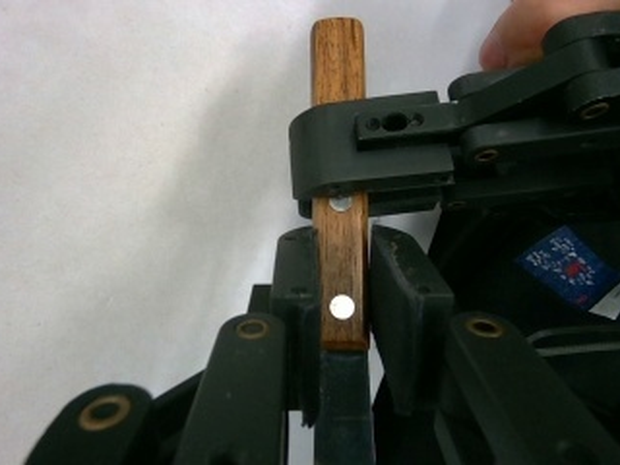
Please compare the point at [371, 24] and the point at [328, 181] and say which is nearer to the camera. Of the two, the point at [371, 24] and the point at [328, 181], the one nearest the camera is the point at [328, 181].
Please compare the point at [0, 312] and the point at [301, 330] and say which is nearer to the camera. Of the two, the point at [0, 312] and the point at [301, 330], the one nearest the camera is the point at [301, 330].
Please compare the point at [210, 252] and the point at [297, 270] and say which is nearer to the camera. Of the two, the point at [210, 252] and the point at [297, 270], the one nearest the camera is the point at [297, 270].
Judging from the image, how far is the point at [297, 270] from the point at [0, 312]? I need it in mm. Measured point to point, the point at [297, 270] and the point at [0, 312] are 107 mm apart.
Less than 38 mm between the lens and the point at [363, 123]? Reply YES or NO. NO.
